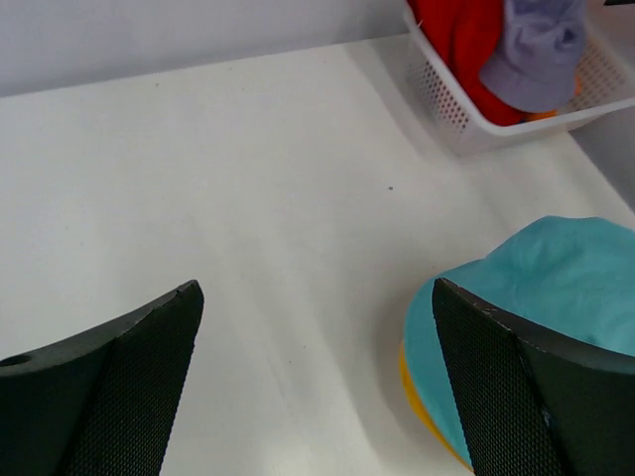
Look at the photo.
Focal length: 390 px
viewer distance to the teal hat near (556,288) (cm) = 26
viewer distance to the spot at pixel (111,386) (cm) = 8
viewer distance to the spot at pixel (521,205) (cm) = 58
viewer distance to the spot at pixel (617,163) (cm) = 66
